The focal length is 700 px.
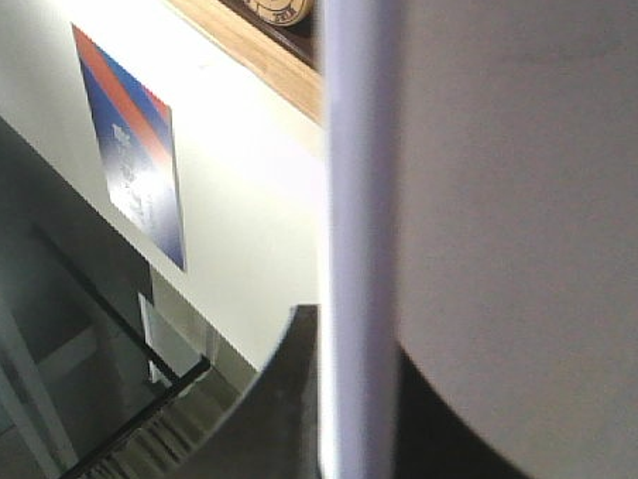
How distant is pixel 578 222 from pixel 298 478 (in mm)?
317

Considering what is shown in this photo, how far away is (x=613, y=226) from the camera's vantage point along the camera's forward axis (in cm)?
34.6

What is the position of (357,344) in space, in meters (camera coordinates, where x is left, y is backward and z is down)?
(-0.006, -0.105, 0.015)

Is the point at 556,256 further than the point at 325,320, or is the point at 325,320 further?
the point at 556,256

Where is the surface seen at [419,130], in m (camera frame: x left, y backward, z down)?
(-0.055, -0.373, -0.059)

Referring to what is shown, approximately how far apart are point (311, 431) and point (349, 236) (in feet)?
0.080

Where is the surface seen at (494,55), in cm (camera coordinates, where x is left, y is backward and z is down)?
(-8.2, -32.1, -8.6)

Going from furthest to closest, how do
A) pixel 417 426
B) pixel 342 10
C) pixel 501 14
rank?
pixel 501 14 > pixel 417 426 > pixel 342 10

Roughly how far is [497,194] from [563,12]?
0.108m

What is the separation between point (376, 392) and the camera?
3.54 inches

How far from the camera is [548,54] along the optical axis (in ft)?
1.013

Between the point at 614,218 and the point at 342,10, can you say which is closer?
the point at 342,10

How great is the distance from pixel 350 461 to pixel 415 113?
286 mm

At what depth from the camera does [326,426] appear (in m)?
0.098

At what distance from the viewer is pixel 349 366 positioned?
103 millimetres

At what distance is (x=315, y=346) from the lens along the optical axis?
3.95 inches

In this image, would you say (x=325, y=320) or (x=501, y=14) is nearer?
(x=325, y=320)

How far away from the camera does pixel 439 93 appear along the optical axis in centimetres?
35.0

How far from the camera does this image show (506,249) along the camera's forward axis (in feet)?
1.277

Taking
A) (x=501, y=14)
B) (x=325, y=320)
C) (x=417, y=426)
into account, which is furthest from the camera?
(x=501, y=14)

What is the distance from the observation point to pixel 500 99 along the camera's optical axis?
0.335 metres

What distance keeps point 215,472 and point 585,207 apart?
313 mm

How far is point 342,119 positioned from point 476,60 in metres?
0.281
